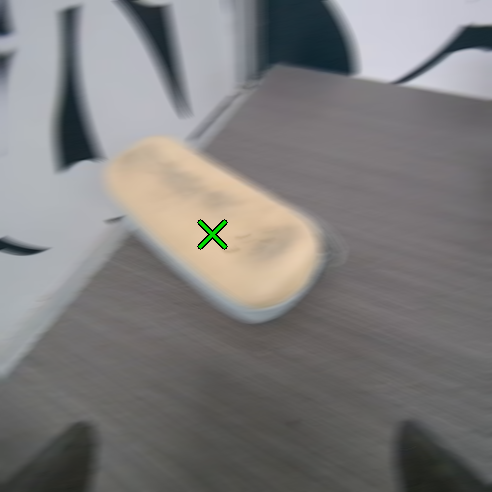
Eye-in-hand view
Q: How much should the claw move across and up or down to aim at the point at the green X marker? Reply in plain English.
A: For a straight-on approach to the point at the green X marker, shift the end effector 0.6 in left and 0.6 in up.
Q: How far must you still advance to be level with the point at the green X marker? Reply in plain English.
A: The remaining forward travel before the fingers are even with the point at the green X marker is 4.9 in.
